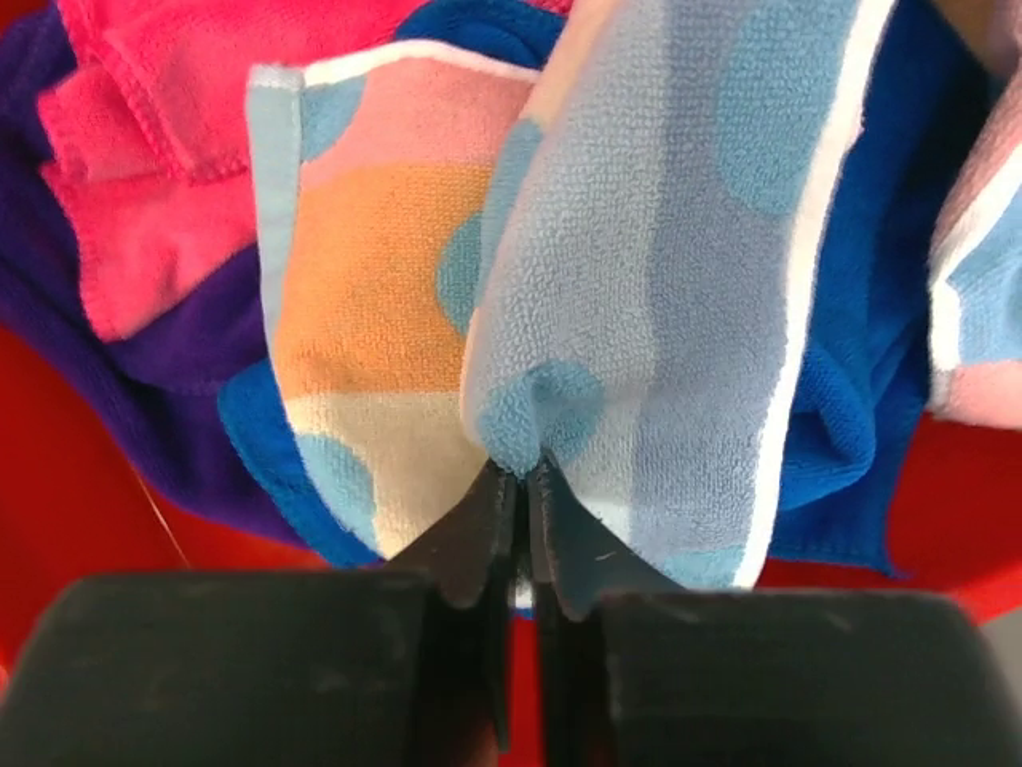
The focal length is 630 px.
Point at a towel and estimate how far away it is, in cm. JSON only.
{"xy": [658, 206], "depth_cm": 12.4}
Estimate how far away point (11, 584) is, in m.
0.175
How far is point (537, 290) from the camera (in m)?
0.121
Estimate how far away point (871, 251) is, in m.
0.175
